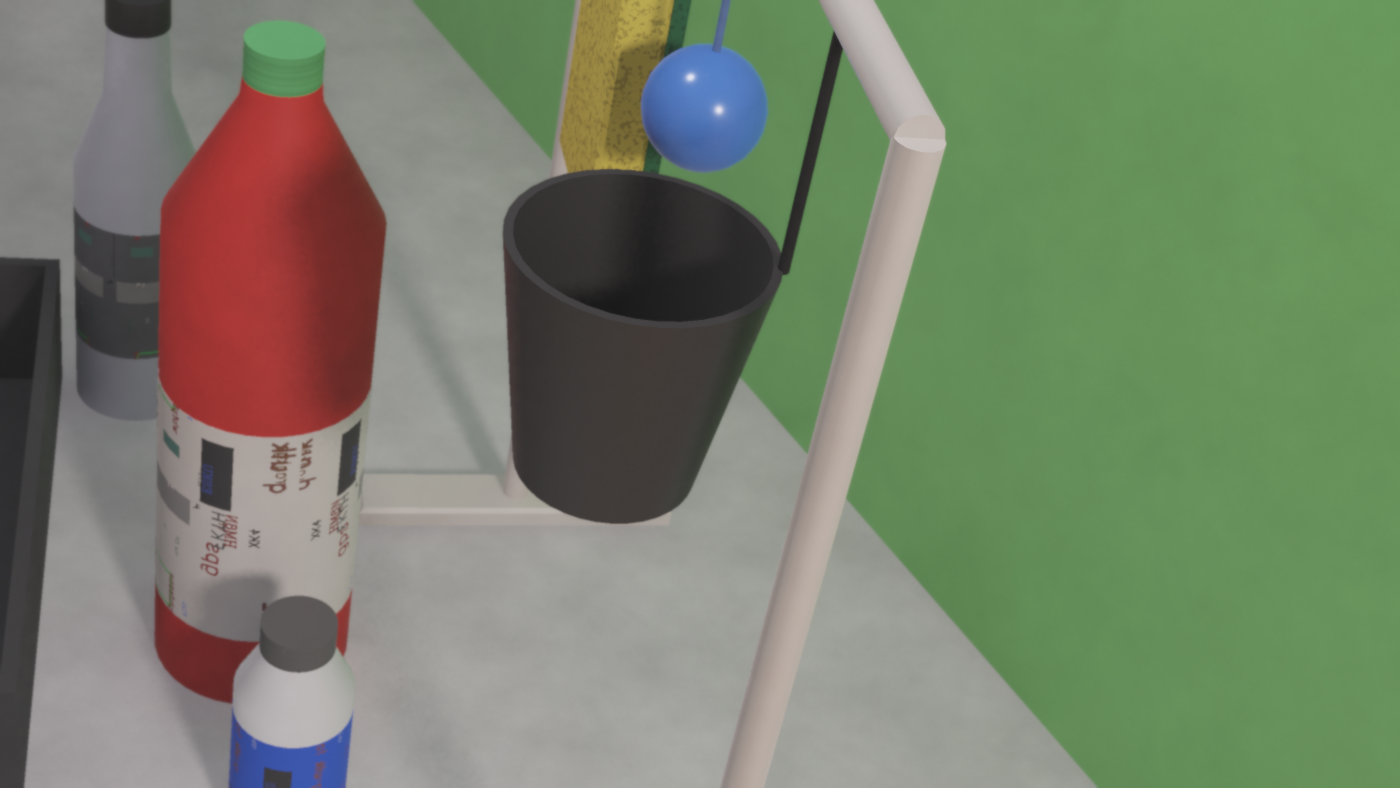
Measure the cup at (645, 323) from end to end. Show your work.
True size ~ 10.6 cm
Opposite edges: (639, 171), (654, 518)
Size in the image = sqrt((654 - 639)**2 + (518 - 171)**2) = 347 px
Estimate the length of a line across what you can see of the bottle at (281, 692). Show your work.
True size ~ 4.7 cm
Opposite edges: (233, 690), (354, 696)
Size in the image = sqrt((354 - 233)**2 + (696 - 690)**2) = 121 px
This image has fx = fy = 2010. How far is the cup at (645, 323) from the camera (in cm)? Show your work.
Depth = focal length * true size / size in the image = 2010 * 10.6 / 347 = 61.4 cm
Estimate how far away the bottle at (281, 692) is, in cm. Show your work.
Depth = focal length * true size / size in the image = 2010 * 4.7 / 121 = 78.1 cm
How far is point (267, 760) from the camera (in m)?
0.802
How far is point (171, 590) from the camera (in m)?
0.876
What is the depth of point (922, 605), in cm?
103.3
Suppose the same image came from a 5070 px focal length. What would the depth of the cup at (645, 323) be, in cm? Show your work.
Depth = focal length * true size / size in the image = 5070 * 10.6 / 347 = 154.9 cm
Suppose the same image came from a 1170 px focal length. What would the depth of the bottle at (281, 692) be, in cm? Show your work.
Depth = focal length * true size / size in the image = 1170 * 4.7 / 121 = 45.4 cm
